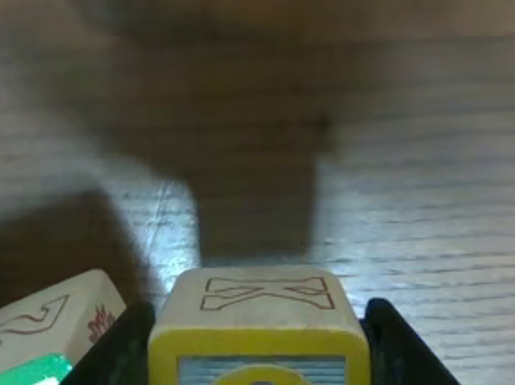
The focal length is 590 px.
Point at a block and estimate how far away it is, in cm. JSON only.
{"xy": [256, 348], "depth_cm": 7.5}
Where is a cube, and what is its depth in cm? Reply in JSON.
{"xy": [36, 335], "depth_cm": 10.9}
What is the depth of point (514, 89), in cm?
11.8
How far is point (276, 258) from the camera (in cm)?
12.7
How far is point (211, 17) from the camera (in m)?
0.114
